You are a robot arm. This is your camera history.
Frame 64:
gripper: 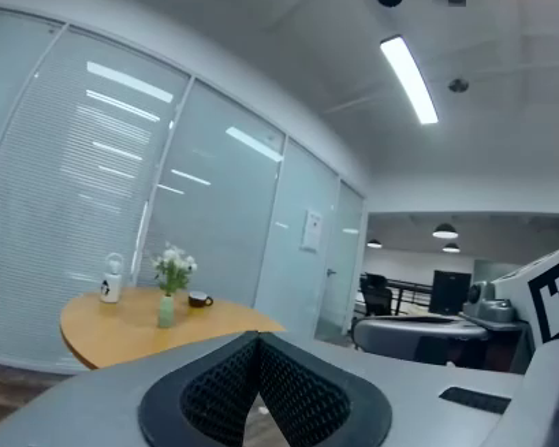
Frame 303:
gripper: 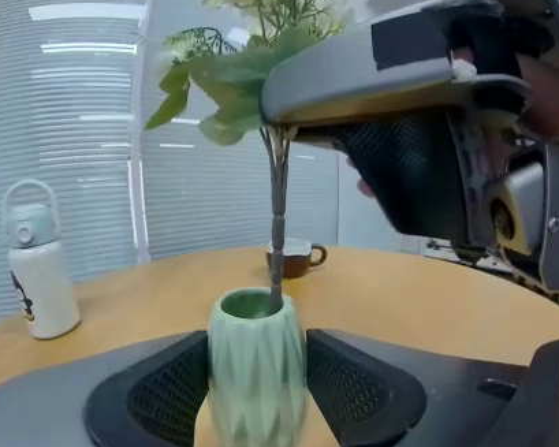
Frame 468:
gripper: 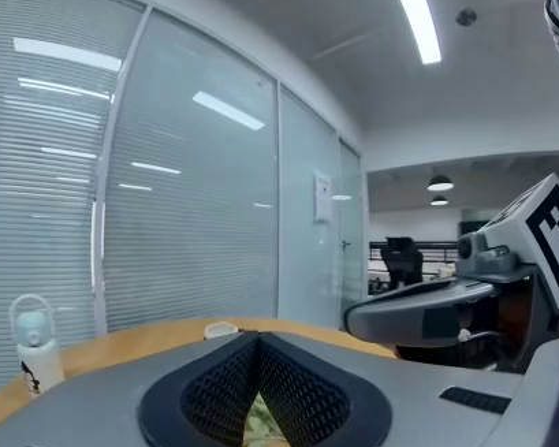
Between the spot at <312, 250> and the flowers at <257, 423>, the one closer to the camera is the flowers at <257, 423>.
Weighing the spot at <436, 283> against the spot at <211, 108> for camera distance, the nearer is the spot at <436, 283>.
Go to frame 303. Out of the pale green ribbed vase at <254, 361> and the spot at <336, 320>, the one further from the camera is the spot at <336, 320>.
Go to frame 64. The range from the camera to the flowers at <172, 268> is 69.3 centimeters.
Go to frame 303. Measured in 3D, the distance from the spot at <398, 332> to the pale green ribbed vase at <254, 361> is 25.3 centimeters.
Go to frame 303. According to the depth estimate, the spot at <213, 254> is 61.2 centimeters from the camera.
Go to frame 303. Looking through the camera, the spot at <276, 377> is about 7.2 centimeters away.
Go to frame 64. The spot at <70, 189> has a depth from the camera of 84.3 centimeters.
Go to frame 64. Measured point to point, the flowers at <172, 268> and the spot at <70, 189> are 91.1 centimeters apart.
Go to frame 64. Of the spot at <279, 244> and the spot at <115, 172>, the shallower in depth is the spot at <115, 172>.
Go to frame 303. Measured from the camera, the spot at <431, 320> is 25.6 centimeters away.
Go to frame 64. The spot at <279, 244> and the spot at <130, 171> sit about 143.6 centimeters from each other.
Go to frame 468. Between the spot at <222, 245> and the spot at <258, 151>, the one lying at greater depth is the spot at <258, 151>.
